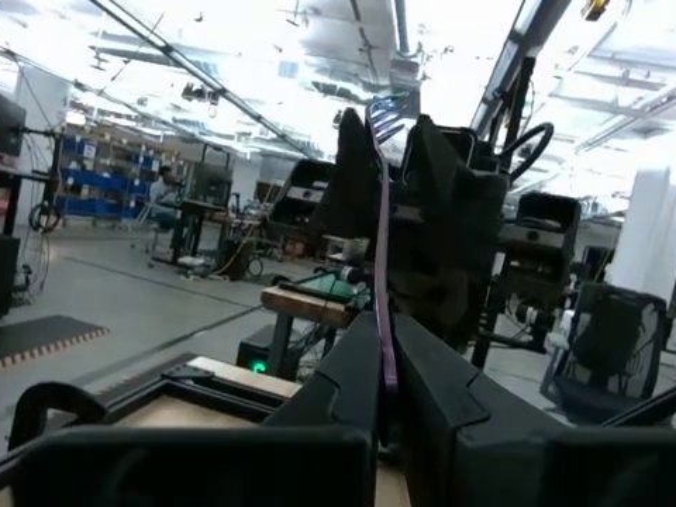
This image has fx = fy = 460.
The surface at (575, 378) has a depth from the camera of 258.1 cm.
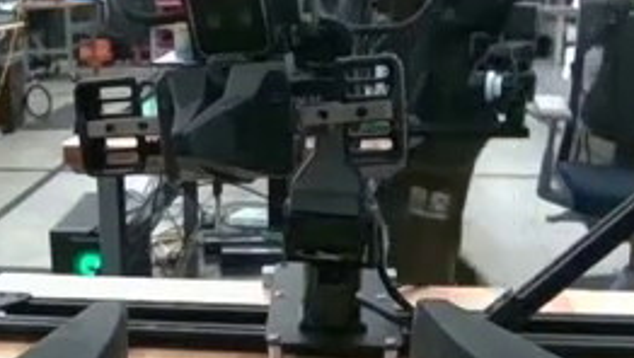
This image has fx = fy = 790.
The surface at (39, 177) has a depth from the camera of 463.8 cm.
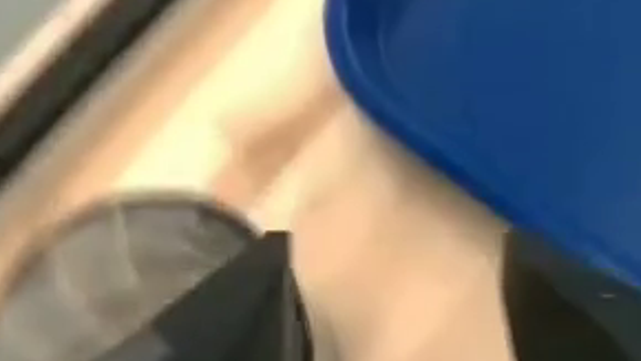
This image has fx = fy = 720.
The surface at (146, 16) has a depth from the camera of 33.8 cm.
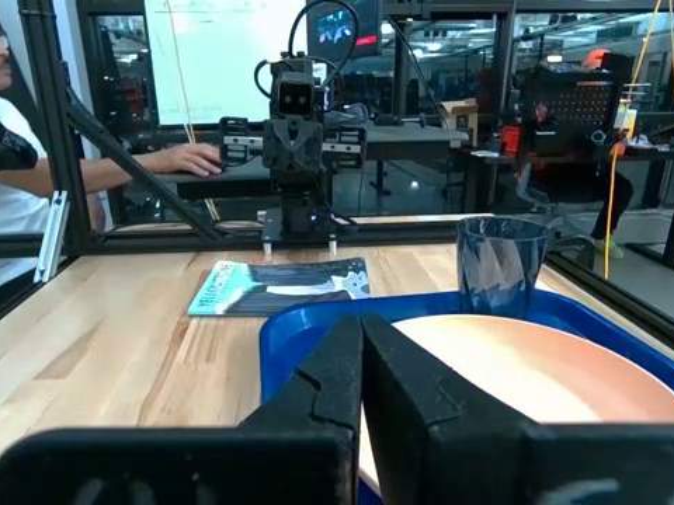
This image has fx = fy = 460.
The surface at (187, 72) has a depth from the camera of 289.5 cm.
